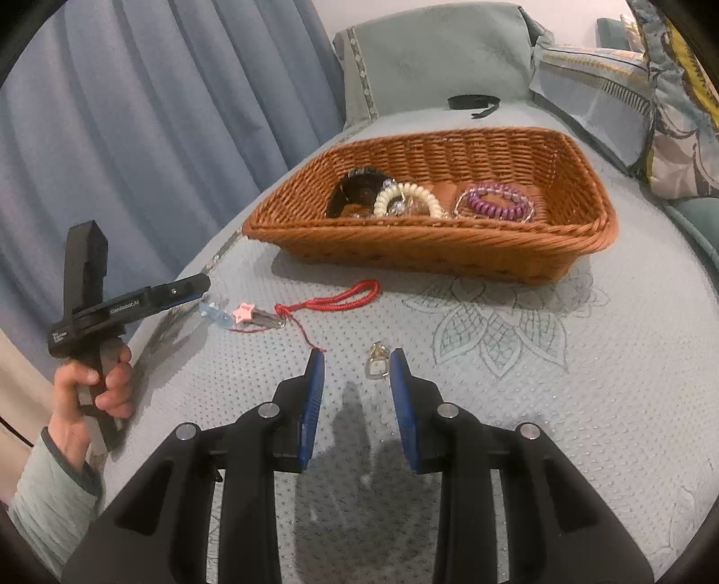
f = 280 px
> Depth reading at the spot at pixel (200, 326)? I need it in cm. Answer in JSON.
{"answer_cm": 26.0}
> Depth reading at the pink star charm at (245, 311)? I need it in cm. Answer in JSON.
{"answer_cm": 22.9}
> Depth reading at the small metal clasp at (379, 362)? I need it in cm. Answer in JSON.
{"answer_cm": 16.5}
